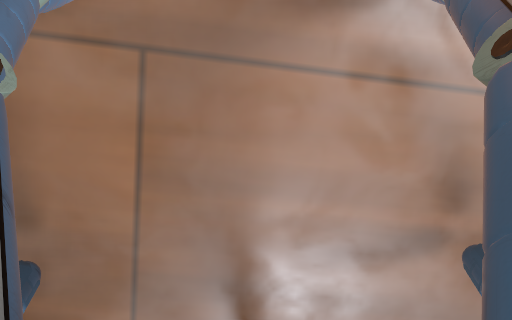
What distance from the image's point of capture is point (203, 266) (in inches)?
8.10

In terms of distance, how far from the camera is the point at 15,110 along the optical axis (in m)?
0.17

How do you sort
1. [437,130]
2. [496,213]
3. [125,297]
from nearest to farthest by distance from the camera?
[496,213] → [437,130] → [125,297]

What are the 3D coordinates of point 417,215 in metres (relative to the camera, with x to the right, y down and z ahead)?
(0.074, 0.025, 0.199)

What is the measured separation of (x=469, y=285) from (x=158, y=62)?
0.592 ft

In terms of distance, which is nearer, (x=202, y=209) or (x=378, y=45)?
(x=378, y=45)

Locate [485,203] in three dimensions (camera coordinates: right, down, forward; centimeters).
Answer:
(3.0, 0.6, 5.7)

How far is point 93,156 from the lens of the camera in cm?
18.3

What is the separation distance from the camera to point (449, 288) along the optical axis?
21.5 cm

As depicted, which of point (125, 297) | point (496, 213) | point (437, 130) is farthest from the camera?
point (125, 297)

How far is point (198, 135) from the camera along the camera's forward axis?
0.18 m

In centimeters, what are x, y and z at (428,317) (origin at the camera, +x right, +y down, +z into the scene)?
(8.8, 8.0, 22.2)

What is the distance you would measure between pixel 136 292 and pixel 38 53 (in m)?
0.12

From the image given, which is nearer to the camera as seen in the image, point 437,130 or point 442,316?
point 437,130

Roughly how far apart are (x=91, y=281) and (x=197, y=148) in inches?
3.36

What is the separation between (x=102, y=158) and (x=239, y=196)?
0.06 meters

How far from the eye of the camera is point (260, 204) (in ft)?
0.64

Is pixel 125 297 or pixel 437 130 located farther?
pixel 125 297

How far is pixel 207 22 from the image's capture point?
0.17 meters

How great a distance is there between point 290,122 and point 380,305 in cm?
10.7

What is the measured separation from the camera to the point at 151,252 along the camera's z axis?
0.662 feet

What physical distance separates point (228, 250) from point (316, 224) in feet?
0.14

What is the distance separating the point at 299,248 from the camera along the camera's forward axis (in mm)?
204
